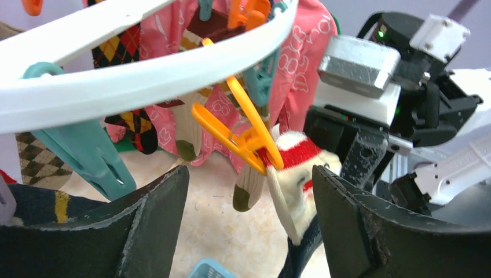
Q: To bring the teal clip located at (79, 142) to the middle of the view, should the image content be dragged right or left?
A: right
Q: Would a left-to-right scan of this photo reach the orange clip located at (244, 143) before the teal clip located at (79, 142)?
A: no
